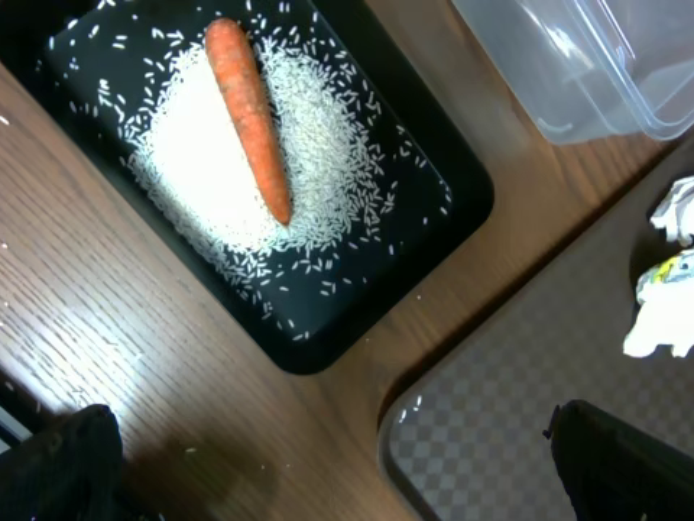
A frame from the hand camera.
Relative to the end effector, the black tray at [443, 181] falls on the right.
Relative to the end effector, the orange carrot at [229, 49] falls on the left.
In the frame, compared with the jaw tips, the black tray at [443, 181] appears higher.
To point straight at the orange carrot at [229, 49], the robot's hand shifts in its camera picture up.
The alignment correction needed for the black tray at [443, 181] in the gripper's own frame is 8cm right and 3cm down.
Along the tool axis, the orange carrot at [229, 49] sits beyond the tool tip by 24cm.
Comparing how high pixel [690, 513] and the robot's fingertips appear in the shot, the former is lower.
